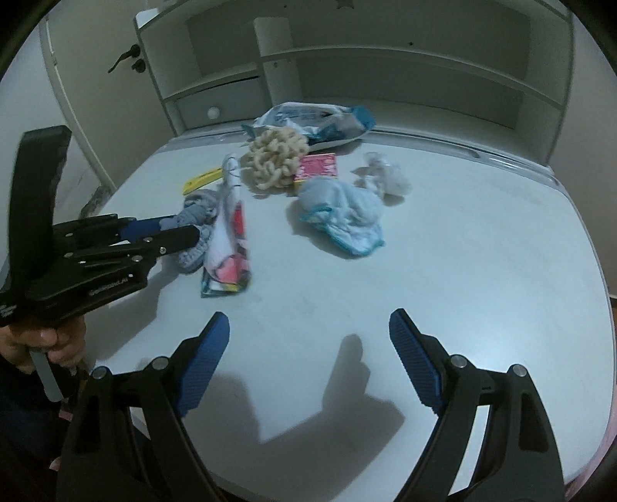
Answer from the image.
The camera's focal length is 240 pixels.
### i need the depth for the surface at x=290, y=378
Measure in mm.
133

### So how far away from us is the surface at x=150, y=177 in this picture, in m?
0.332

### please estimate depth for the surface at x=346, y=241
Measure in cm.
17.6

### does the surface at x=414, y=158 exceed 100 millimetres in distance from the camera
yes

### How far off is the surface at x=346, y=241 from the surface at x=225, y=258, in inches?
3.7

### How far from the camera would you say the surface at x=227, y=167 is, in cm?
21.3

